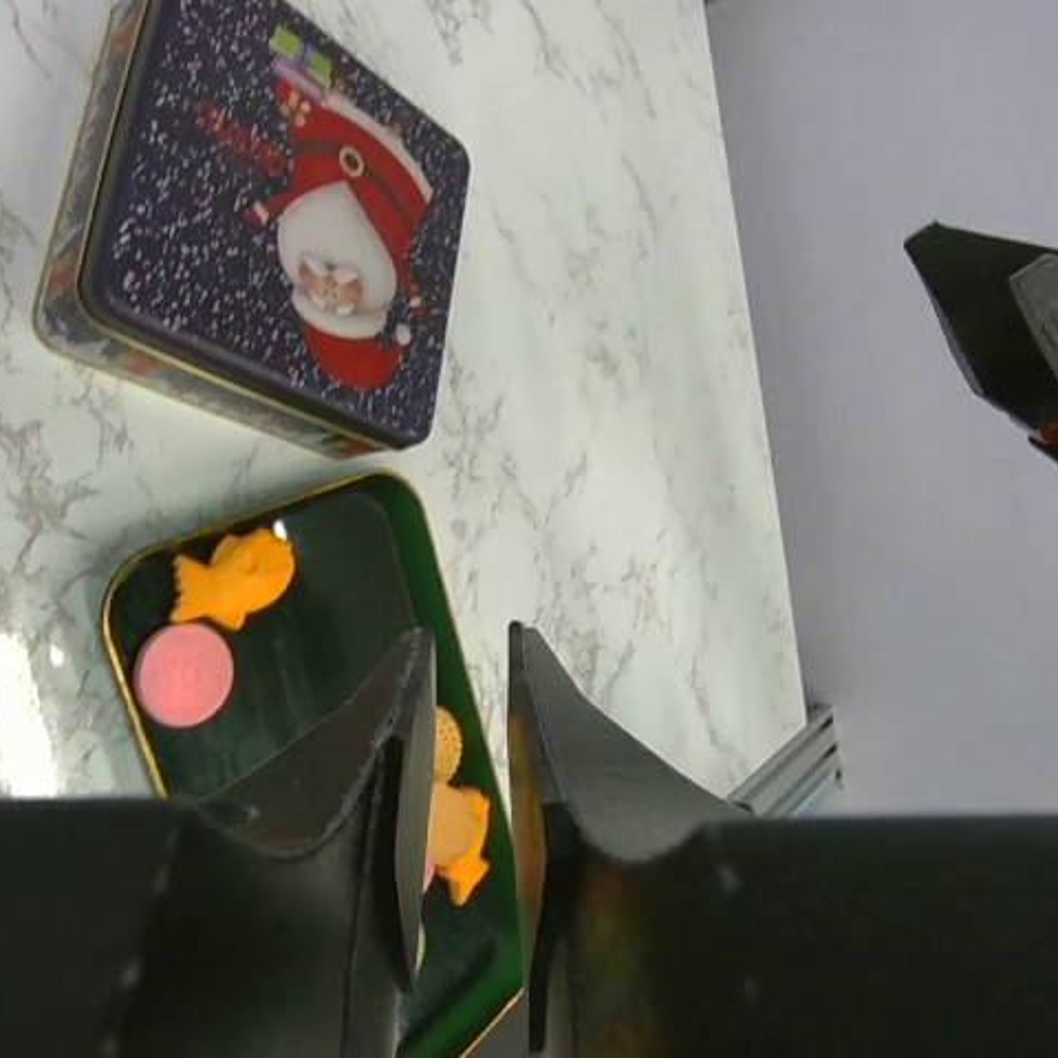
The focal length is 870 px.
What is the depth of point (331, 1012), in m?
0.061
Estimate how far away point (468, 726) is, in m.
0.486
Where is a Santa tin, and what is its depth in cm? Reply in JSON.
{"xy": [254, 252], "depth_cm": 34.4}
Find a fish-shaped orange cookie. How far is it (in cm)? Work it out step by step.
Position in the image: (250, 571)
Edge pixels: (176, 574), (290, 582)
Size in pixels = √((290 − 176)² + (582 − 574)²) = 114 px
True size ≈ 5.2 cm
Depth = focal length × true size ÷ size in pixels = 870 × 5.2 ÷ 114 = 39.7 cm
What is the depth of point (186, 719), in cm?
37.0
